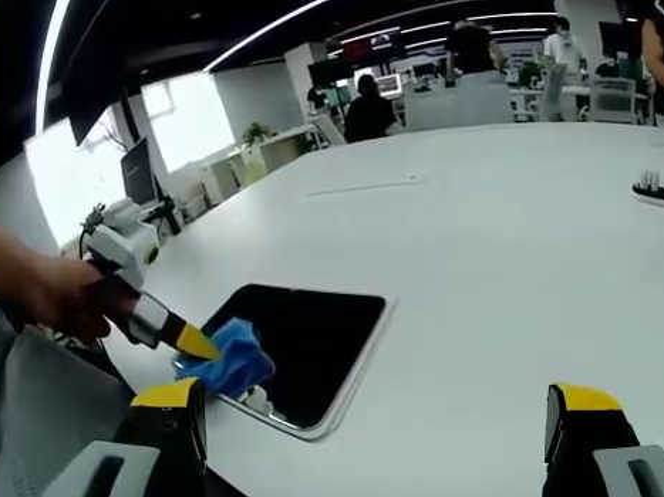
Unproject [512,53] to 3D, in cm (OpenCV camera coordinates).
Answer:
(304.6, -346.0, 368.5)

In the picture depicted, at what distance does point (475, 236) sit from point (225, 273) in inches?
15.22

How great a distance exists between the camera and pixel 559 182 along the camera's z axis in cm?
40.0

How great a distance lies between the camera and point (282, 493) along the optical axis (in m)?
0.150

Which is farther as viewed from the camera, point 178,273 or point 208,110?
point 208,110

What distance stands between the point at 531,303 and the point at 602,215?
0.221 meters

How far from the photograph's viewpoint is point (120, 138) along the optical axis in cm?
339.2

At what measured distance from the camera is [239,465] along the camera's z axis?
0.580 ft

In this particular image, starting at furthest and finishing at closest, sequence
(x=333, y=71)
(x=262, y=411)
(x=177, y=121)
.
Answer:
(x=177, y=121)
(x=333, y=71)
(x=262, y=411)

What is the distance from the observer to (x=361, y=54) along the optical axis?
2.846 meters

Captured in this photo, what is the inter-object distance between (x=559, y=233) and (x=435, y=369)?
0.803 feet

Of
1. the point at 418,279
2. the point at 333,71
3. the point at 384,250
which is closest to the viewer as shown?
the point at 418,279

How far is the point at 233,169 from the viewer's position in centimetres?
420.3

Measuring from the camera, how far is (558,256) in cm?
26.0

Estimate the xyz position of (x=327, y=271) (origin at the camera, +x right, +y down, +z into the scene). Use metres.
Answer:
(-0.005, 0.030, 0.381)

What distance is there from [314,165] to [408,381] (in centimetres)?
88.9

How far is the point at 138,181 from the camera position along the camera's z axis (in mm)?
946

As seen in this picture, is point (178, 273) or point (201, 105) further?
point (201, 105)

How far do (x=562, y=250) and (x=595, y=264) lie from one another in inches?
1.78

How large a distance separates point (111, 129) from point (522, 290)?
493.6 cm

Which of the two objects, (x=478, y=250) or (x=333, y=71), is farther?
(x=333, y=71)

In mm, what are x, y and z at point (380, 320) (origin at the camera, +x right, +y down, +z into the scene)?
(45, 67, 273)

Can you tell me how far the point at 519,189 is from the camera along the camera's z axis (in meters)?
0.420
